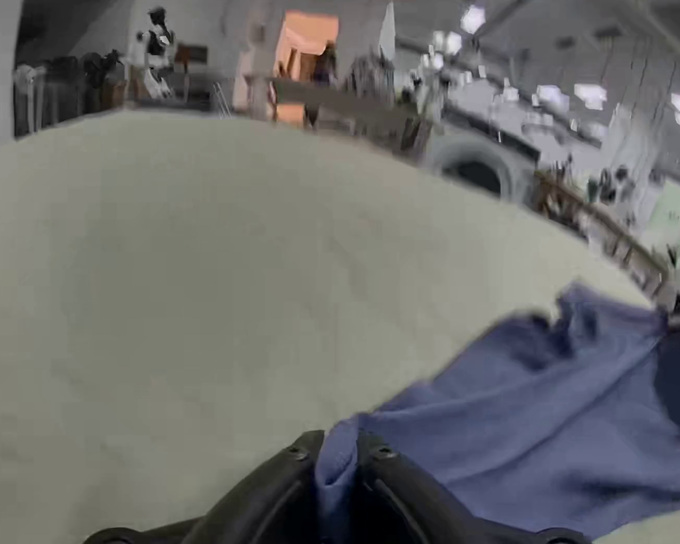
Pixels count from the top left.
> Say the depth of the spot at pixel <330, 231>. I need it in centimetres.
34.4 cm
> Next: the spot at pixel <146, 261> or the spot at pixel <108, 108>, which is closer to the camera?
the spot at pixel <146, 261>
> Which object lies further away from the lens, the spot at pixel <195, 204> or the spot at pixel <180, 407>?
the spot at pixel <195, 204>
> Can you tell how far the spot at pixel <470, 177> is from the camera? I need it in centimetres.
143.9 cm
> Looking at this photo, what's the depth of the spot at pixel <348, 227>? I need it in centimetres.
36.8 cm
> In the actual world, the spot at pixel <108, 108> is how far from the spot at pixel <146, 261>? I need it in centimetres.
487.1 cm
